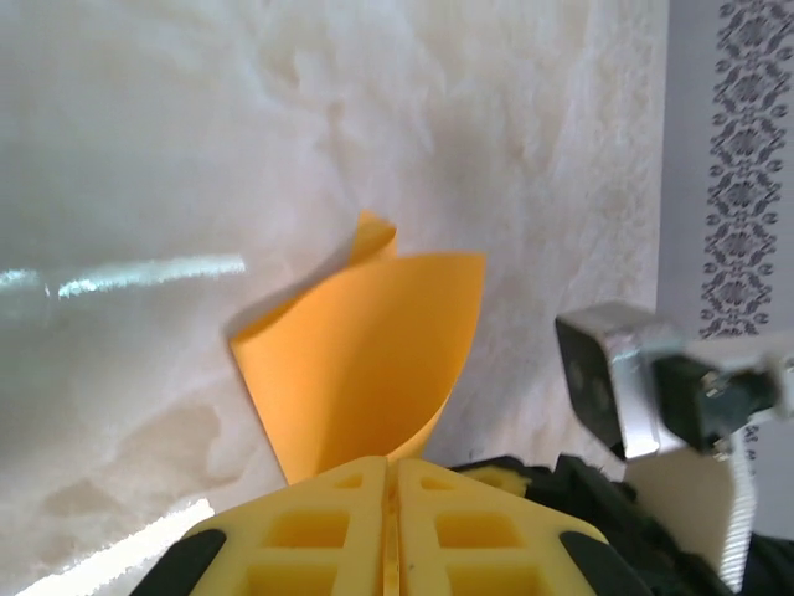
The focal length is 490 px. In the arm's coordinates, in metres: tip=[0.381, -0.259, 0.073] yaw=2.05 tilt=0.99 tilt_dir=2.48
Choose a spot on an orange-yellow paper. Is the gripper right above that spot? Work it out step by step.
Orange-yellow paper: at (351, 369)
Where the gripper would land: (220, 421)
Offset right in the picture ≈ 0.031 m
Offset up in the picture ≈ 0.011 m
Picture right, in the arm's axes = (cos(yaw), sin(yaw)) = (cos(2.05), sin(2.05)) = (-0.461, 0.887)
Picture up, in the arm's axes = (-sin(yaw), cos(yaw)) = (-0.887, -0.461)
Move = offset right × picture right + offset up × picture up = 0.031 × (-0.461, 0.887) + 0.011 × (-0.887, -0.461) = (-0.024, 0.022) m
Target = tip + move = (0.381, -0.259) + (-0.024, 0.022) = (0.357, -0.237) m
Length of the move = √((-0.024)² + 0.022²) = 0.033 m
Lined up (within 0.02 m)? 0.033 ≥ 0.02, so no
